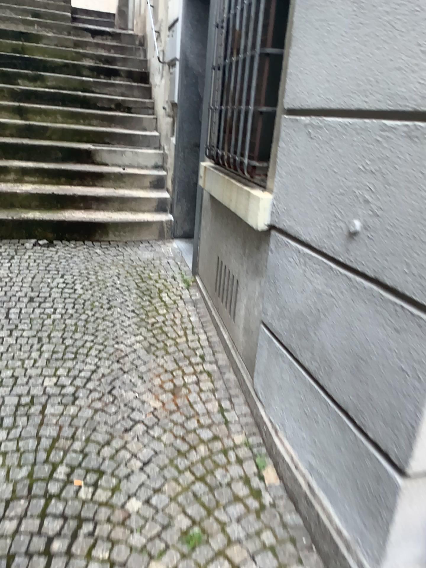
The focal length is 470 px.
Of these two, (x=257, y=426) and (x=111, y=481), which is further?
(x=257, y=426)

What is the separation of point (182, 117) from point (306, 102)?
2.85 metres

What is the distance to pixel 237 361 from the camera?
88.1 inches

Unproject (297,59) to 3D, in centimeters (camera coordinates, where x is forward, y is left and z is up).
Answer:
(155, -28, 72)

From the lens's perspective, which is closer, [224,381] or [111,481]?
[111,481]

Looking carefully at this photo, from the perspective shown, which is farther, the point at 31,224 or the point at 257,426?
the point at 31,224

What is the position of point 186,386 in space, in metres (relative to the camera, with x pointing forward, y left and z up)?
(2.15, 0.12, -0.49)

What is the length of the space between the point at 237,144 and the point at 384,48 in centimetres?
101

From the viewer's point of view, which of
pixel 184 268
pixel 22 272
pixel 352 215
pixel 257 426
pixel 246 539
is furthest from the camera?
pixel 184 268

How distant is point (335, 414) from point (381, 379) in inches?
10.4

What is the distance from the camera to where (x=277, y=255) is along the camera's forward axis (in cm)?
175

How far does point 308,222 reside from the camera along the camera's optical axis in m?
1.52

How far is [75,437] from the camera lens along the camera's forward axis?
1.79 metres

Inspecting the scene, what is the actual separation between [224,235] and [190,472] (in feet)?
4.11

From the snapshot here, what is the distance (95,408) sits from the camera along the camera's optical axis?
1.96 metres

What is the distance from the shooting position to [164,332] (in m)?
2.60

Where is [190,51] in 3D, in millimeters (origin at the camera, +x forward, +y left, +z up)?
(3932, 178, 1893)

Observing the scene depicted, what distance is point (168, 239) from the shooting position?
420 cm

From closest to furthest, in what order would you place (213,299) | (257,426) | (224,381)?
(257,426)
(224,381)
(213,299)

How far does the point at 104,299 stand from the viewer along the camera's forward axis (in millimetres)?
2912

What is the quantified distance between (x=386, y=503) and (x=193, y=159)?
3.33 m

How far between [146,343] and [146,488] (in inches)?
37.6

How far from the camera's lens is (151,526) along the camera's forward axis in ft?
4.82
